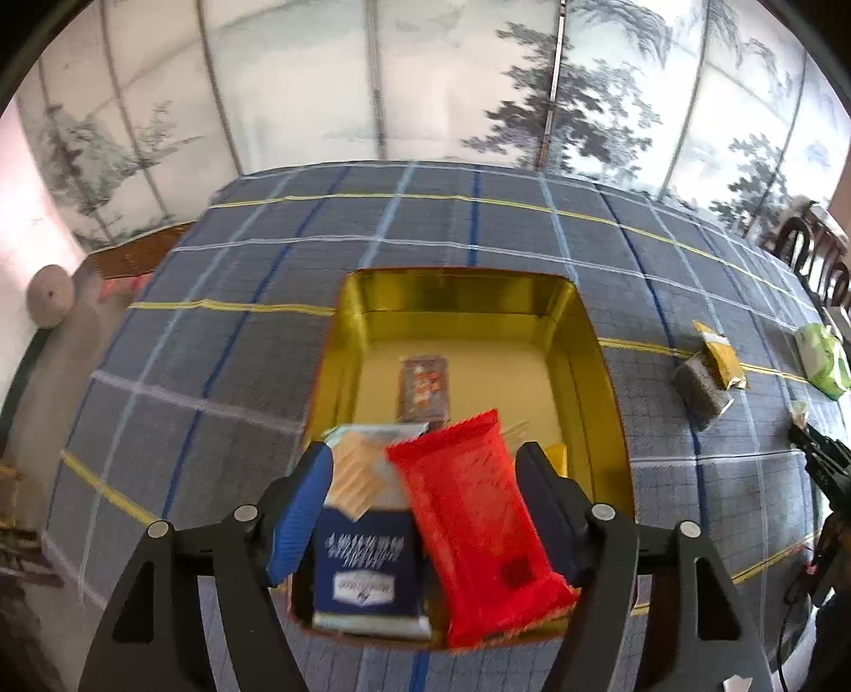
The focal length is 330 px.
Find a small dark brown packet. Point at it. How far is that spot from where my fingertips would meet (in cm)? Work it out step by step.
Where the fingertips would meet: at (423, 447), depth ≈ 13.1 cm
Small dark brown packet: at (424, 386), depth ≈ 20.8 cm
Forward = object depth - fingertip depth = 20.8 - 13.1 = 7.7 cm
Right of the fingertips ≈ 0.1 cm
Down from the fingertips ≈ -1.9 cm
Straight-line distance = √(forward² + right² + down²) = √(7.7² + 0.1² + (-1.9)²) = 7.9 cm
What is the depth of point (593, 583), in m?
0.049
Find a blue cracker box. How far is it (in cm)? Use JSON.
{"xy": [367, 565], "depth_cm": 13.6}
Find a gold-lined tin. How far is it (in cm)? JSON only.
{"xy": [580, 341], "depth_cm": 22.0}
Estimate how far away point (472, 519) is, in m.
0.135
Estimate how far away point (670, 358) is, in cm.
24.6
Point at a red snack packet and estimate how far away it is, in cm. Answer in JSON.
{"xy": [474, 511], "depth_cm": 13.8}
